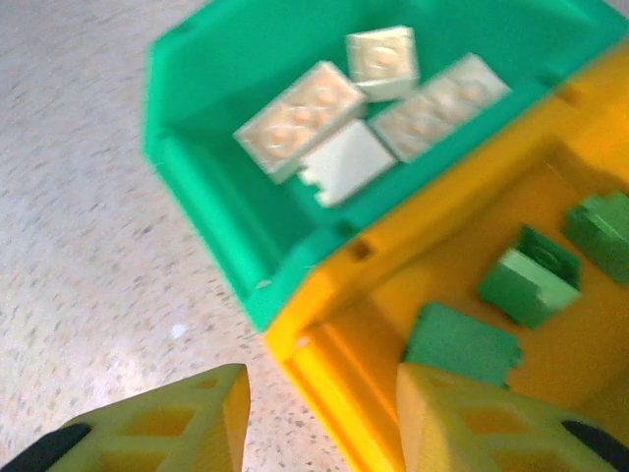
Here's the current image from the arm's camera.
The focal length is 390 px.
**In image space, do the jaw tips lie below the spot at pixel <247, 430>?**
No.

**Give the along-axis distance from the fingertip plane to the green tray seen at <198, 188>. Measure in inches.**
4 in.

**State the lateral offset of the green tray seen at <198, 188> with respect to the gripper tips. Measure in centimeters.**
Left 6 cm.

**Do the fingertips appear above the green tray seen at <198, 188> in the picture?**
No.

